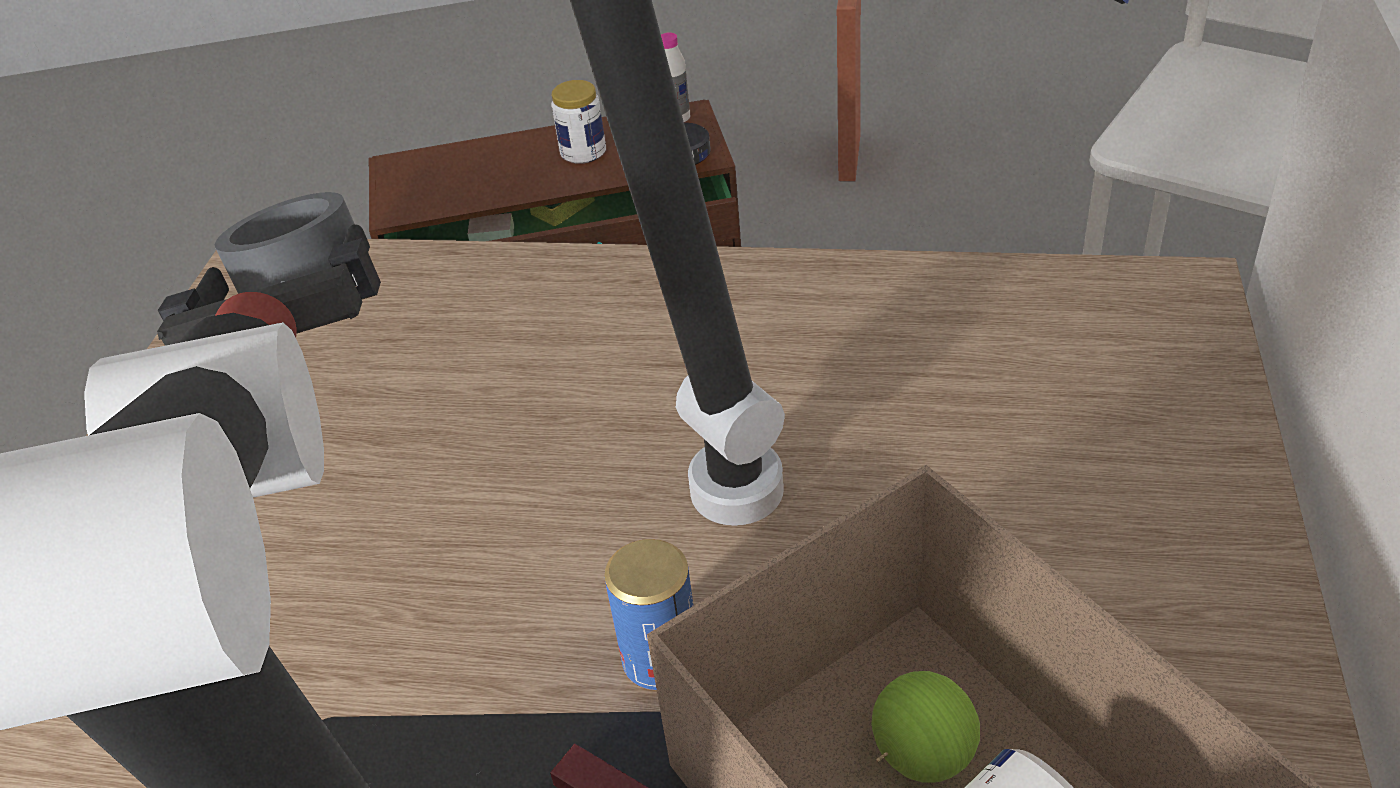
1. Give me the range from the camera to the can at (645, 599).
A: 38.6in B: 25.9in C: 57.6in D: 85.8in
A
2. Let me know the depth of the spot at (876, 673).
A: 86.4in B: 179.9in C: 41.5in
C
3. So which is further, the spot at (1142, 521) or the spot at (76, 517)?
A: the spot at (76, 517) B: the spot at (1142, 521)
B
4. Report the point-to-point distance between the spot at (1142, 521) and the can at (645, 599).
A: 37.3in B: 18.7in
B
5. What distance separates the spot at (1387, 665) from the camera?
A: 39.2in B: 79.9in
A
